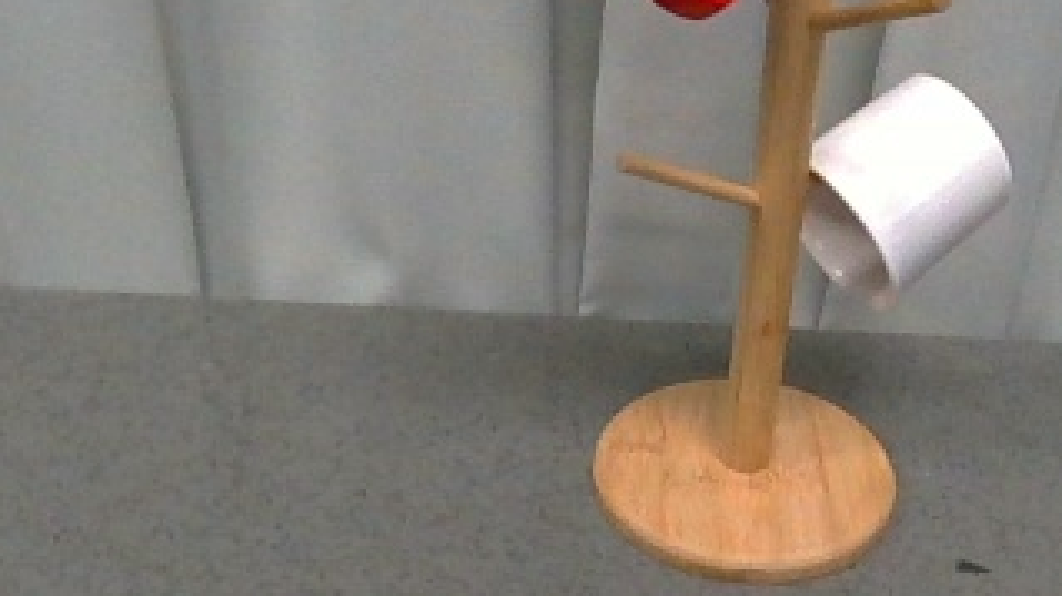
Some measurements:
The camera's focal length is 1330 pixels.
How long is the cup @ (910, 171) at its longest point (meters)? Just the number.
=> 0.092
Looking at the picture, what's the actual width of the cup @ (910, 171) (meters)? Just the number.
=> 0.062
